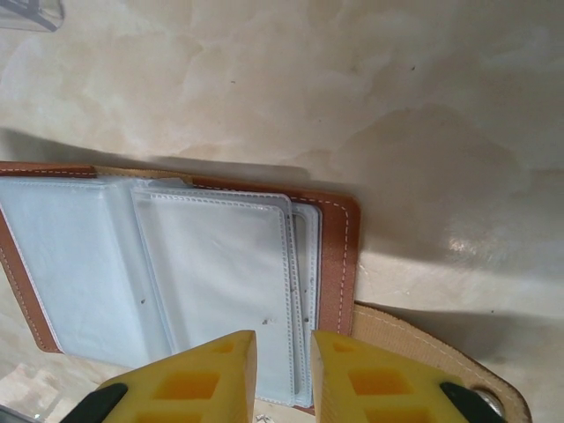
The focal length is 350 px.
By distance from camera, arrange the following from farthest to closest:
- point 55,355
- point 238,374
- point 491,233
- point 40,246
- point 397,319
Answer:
point 55,355
point 40,246
point 397,319
point 491,233
point 238,374

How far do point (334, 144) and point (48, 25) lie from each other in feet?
0.342

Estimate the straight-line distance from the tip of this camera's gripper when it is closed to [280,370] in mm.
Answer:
55

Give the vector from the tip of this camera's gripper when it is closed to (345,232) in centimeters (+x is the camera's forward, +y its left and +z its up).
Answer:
(1.5, -1.9, 3.0)

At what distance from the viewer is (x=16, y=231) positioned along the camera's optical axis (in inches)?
5.72

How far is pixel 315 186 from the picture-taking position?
108mm

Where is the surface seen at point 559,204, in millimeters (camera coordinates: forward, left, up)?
(87, -70, 3)

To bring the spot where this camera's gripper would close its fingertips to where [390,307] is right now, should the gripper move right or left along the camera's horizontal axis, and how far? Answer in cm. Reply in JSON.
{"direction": "right", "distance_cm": 3.6}

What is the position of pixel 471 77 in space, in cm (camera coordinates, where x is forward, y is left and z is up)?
(8.2, -4.5, 3.3)

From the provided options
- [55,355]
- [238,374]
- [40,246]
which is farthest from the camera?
[55,355]

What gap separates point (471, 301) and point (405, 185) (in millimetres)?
43

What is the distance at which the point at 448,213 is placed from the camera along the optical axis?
9.8 centimetres

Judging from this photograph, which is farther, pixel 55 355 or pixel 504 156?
pixel 55 355

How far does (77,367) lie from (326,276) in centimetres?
19.6

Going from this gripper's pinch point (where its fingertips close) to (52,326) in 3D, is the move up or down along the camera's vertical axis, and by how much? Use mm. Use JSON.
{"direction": "down", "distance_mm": 20}

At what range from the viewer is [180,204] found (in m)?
0.115

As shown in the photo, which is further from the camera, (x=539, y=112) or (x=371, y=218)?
(x=371, y=218)

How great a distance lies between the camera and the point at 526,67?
7.7cm

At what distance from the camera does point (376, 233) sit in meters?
0.108

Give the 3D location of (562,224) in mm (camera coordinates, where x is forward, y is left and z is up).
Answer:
(89, -72, -2)

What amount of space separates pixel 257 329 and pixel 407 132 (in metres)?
0.088

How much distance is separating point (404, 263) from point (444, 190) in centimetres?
2.7

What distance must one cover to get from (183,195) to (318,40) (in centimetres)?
6.2

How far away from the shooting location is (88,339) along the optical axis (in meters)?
0.168

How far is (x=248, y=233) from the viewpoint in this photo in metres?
0.113

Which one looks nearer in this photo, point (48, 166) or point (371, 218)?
point (371, 218)

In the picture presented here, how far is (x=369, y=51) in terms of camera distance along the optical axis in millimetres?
87
